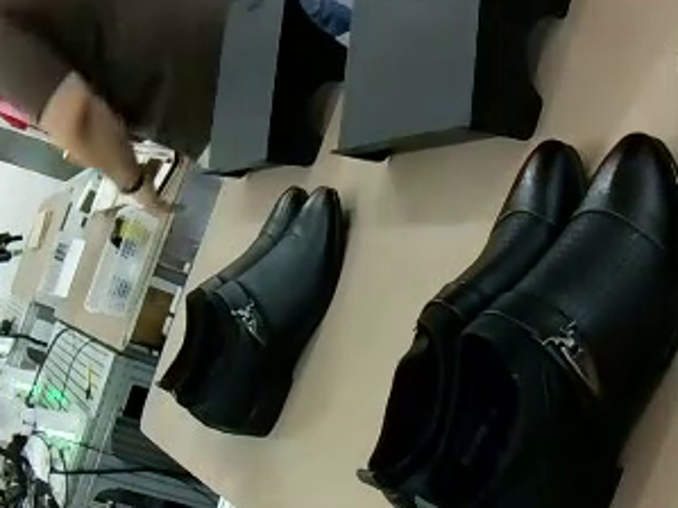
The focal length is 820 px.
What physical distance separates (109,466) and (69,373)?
44.8cm

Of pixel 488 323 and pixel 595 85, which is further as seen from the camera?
pixel 595 85

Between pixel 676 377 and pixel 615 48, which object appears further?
pixel 615 48

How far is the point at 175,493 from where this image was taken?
224.5 cm

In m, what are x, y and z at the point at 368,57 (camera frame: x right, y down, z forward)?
(0.027, -0.187, 0.762)

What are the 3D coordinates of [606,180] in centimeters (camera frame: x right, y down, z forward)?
(16.6, -4.8, 49.0)

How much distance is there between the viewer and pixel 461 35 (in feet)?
2.057

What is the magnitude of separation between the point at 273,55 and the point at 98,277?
1610mm

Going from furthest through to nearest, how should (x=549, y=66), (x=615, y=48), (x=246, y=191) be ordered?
1. (x=246, y=191)
2. (x=549, y=66)
3. (x=615, y=48)

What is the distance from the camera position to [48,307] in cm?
322.3

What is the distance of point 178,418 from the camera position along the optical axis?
3.479ft

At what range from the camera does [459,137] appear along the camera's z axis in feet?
2.225

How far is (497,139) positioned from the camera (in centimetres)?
67.8

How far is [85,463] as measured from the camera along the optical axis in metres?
2.077

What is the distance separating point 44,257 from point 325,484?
3.108 metres

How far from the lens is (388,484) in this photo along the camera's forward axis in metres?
0.475

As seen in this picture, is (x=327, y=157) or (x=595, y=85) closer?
(x=595, y=85)

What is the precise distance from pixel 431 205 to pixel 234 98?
44.1 centimetres

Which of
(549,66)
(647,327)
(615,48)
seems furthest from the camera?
(549,66)

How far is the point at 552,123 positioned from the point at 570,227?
16.3 cm

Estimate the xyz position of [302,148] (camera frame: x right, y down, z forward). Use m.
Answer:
(-0.045, -0.130, 0.999)

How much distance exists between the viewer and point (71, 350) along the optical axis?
255.3 cm

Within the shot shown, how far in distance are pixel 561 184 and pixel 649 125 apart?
0.075 metres
